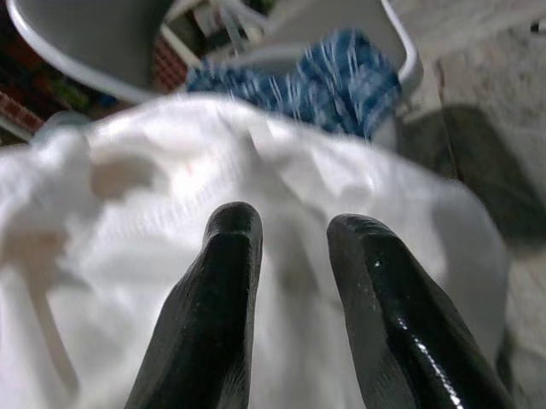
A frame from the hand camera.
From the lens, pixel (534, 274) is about 26 in away.
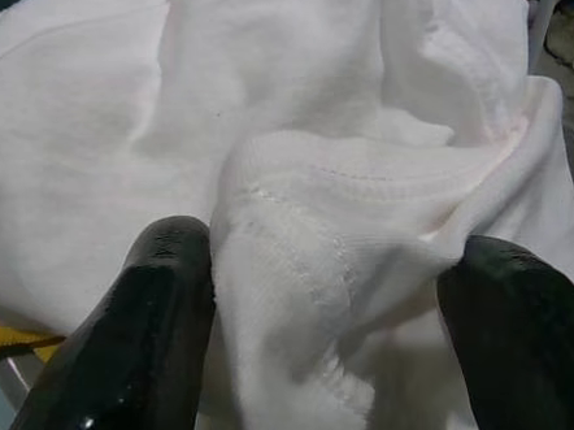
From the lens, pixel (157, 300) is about 3 in away.
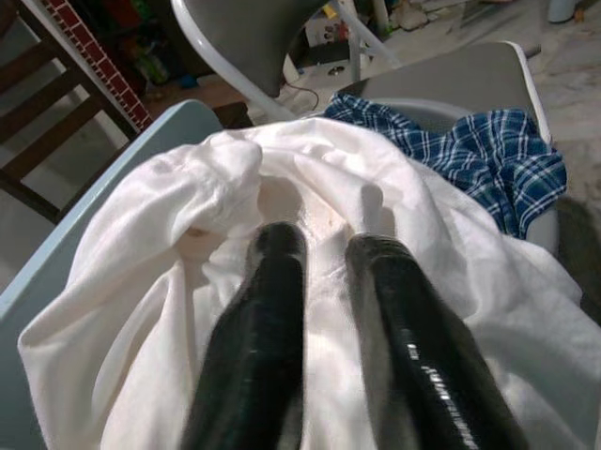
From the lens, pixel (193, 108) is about 19 in away.
